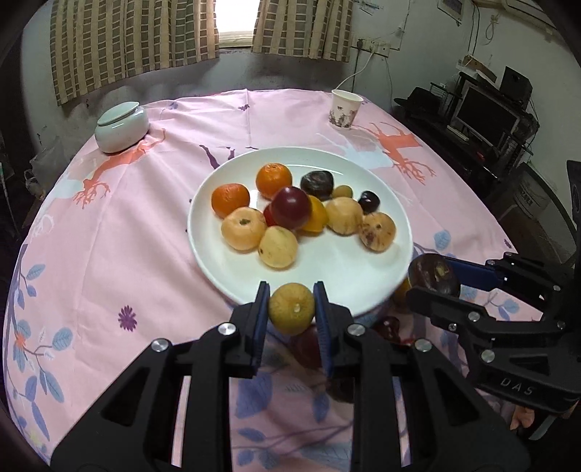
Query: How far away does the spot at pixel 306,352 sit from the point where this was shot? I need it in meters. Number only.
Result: 0.153
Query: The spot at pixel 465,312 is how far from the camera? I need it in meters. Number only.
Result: 0.088
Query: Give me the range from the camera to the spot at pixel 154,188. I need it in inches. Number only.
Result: 11.3
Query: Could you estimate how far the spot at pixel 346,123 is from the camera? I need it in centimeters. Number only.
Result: 44.7
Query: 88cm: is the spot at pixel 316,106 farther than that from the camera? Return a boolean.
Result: False
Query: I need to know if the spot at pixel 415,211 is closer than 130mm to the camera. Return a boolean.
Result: False
